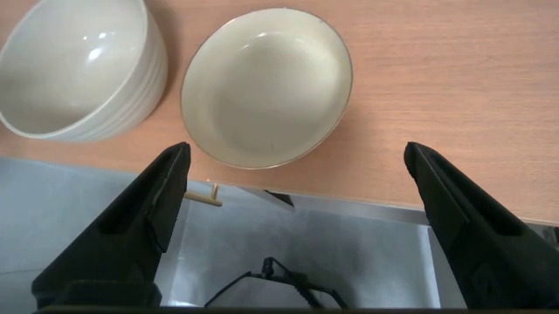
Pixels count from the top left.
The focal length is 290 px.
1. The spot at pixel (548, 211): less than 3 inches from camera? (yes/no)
no
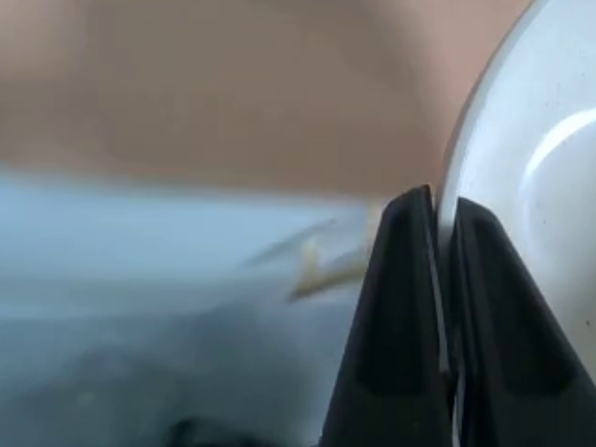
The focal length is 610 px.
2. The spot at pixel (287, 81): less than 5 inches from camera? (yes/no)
no
